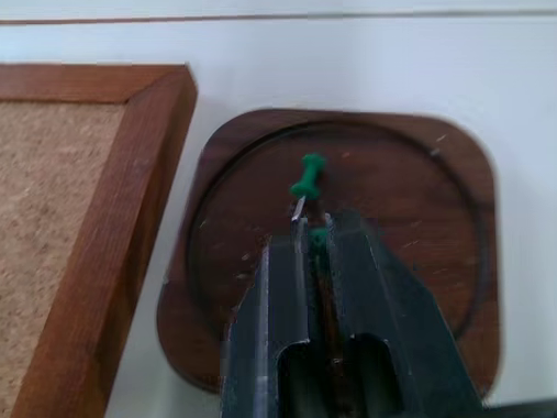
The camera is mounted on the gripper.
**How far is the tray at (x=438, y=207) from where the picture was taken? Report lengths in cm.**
11.8 centimeters

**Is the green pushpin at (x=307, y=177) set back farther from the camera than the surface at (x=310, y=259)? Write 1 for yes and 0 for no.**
1

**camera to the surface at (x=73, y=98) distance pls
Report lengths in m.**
0.144 meters

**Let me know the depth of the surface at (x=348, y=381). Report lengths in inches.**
2.5 inches

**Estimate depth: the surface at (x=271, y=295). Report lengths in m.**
0.072 meters

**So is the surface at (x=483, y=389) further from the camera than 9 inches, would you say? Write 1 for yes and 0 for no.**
0

